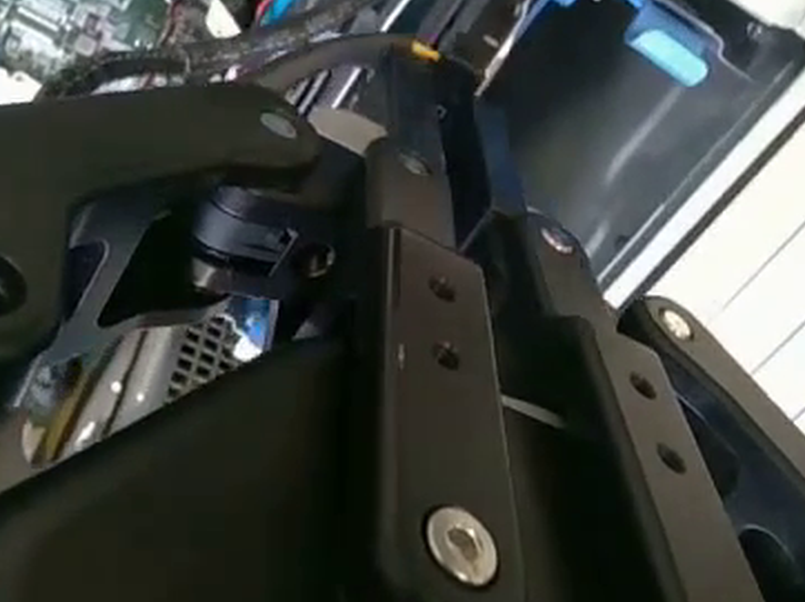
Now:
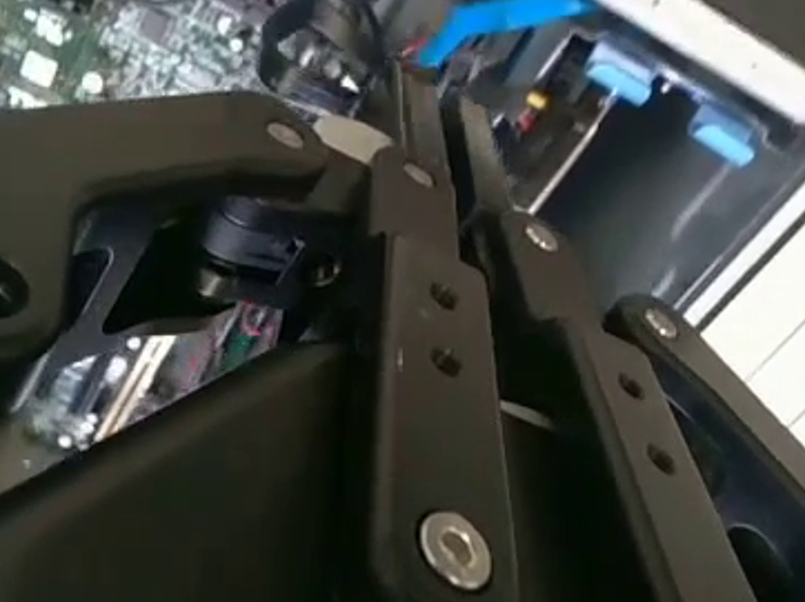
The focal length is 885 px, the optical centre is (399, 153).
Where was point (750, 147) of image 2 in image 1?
[703, 62]
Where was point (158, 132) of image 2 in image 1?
on the gripper
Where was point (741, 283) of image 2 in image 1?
[690, 236]
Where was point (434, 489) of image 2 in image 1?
on the gripper
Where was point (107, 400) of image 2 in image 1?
out of view
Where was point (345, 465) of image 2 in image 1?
on the gripper
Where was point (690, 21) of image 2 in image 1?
out of view
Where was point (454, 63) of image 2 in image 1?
out of view
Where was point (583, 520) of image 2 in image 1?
on the gripper
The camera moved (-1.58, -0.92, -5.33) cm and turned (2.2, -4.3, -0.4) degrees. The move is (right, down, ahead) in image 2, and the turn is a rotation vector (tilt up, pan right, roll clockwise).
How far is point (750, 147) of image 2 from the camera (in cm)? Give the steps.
Match in image 1: (703, 62)
Lens distortion: small
Corrected for the turn = (703, 62) rotated by (-2.2, 4.3, 0.4) degrees = (779, 96)
Disparity in y = 96 - 147 = -51 px
Pixels from centre = 96 - 153 = -57 px
Depth = (focal length × move down - pixels from centre × move ahead) / disparity = (885 × (-0.92) - (-57) × (-5.33)) / (-51) = (-814.2 - 303.81) / (-51) = -1118.01 / (-51) = 21.9 cm
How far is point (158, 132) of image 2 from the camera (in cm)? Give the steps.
Match in image 1: it moves with the camera, so can't triangulate
Depth ≈ 10.1 cm
